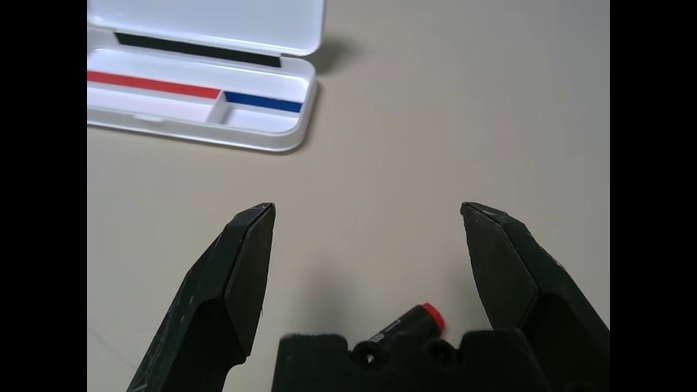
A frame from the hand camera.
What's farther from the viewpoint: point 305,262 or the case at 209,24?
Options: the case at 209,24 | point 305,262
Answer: the case at 209,24
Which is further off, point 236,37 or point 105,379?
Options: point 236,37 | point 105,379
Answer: point 236,37
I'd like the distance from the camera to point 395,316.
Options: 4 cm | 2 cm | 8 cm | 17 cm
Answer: 17 cm
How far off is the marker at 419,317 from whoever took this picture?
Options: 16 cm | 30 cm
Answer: 16 cm
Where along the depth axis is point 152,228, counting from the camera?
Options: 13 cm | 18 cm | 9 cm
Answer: 18 cm
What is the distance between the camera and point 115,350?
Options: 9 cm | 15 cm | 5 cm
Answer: 15 cm
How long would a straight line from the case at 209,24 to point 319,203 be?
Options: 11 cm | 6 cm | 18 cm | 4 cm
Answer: 18 cm
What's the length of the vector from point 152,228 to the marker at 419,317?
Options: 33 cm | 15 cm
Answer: 15 cm
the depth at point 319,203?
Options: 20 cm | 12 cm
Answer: 20 cm
